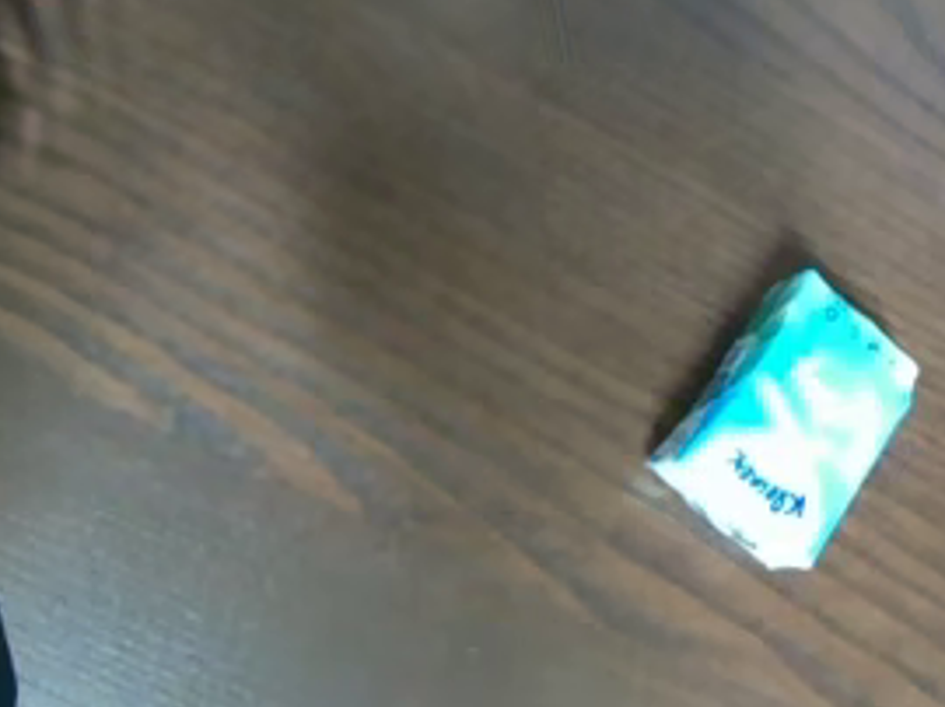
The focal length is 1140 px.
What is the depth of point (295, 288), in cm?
33.5
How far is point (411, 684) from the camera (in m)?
0.32
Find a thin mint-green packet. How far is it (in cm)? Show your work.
Location: (768, 456)
Endpoints: (722, 526), (867, 320)
Size in the image = √((867 − 722)² + (526 − 320)²) = 252 px
True size ≈ 7.5 cm
Distance from the camera = focal length × true size ÷ size in the image = 1140 × 7.5 ÷ 252 = 33.9 cm
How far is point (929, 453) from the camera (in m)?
0.38
